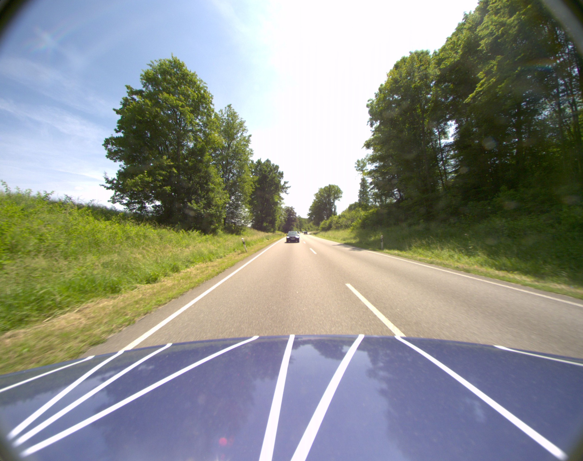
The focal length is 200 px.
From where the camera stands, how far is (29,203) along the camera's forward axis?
9.44 meters

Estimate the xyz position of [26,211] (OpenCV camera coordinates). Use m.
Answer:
(-12.28, -0.98, 9.45)

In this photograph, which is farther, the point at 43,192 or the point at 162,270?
the point at 43,192

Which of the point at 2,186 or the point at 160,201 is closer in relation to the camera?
the point at 2,186

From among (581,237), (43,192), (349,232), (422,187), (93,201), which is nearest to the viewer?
(581,237)

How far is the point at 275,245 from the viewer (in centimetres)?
2301

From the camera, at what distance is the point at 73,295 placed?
4568mm

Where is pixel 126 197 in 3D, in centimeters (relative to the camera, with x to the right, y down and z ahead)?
(-1401, -298, 1721)

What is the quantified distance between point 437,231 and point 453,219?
3.35 metres

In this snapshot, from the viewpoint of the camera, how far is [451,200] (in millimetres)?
18778

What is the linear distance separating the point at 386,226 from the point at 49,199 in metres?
35.0

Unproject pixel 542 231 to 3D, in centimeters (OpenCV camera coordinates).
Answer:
(1188, -6, 972)

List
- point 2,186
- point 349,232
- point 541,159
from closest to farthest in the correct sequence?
point 2,186
point 541,159
point 349,232

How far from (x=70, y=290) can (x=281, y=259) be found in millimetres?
8612

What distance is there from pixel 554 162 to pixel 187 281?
2769cm

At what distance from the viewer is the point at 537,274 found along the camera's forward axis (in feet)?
22.1

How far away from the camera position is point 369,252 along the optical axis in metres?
14.4

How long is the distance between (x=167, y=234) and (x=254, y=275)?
964 centimetres

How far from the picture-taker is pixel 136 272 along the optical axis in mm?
6937

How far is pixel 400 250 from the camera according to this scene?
599 inches

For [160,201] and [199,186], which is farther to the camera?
[160,201]

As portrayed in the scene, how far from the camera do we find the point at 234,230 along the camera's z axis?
1192 inches

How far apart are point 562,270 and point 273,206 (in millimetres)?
58132
